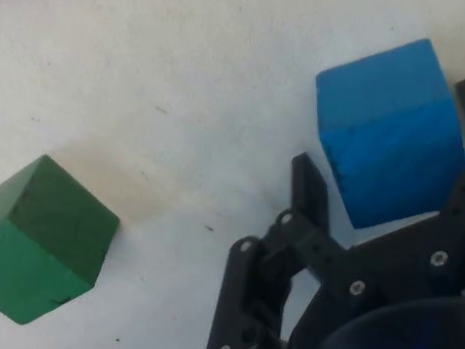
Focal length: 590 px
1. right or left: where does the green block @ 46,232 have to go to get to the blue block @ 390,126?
Right.
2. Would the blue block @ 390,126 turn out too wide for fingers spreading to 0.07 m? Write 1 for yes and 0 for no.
0
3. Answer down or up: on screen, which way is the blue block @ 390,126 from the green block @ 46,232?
Up.
